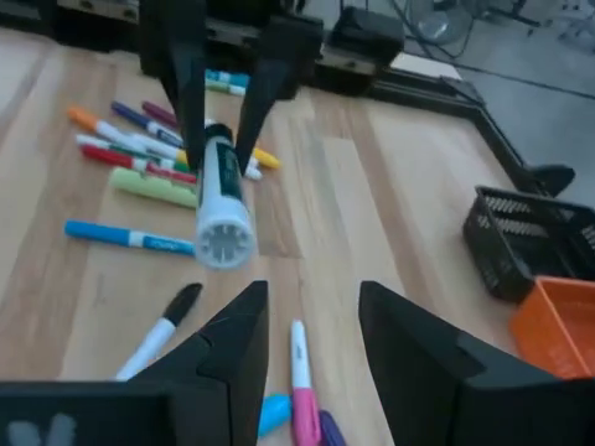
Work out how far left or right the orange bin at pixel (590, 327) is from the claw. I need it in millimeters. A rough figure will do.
291 right

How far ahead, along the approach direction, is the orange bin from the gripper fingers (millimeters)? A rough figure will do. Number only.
228

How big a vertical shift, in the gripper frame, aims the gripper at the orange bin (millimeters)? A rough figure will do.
172 down

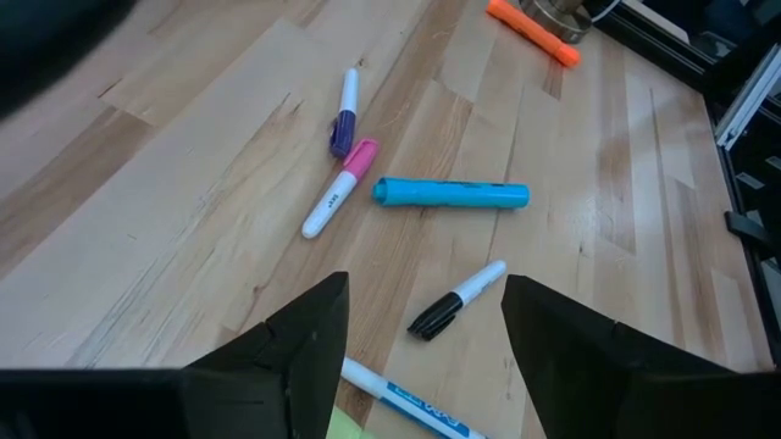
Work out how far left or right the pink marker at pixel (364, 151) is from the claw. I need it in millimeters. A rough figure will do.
30 left

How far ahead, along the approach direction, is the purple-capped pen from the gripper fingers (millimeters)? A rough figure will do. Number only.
176

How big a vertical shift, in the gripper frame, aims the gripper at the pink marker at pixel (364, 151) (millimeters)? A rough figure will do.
10 up

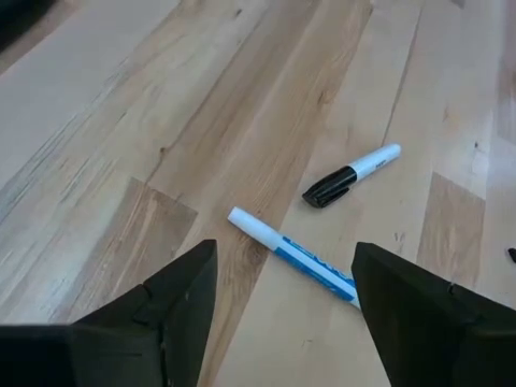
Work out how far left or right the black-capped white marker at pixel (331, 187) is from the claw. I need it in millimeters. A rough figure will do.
34 right

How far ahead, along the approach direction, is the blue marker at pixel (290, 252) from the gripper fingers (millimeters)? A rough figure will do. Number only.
67

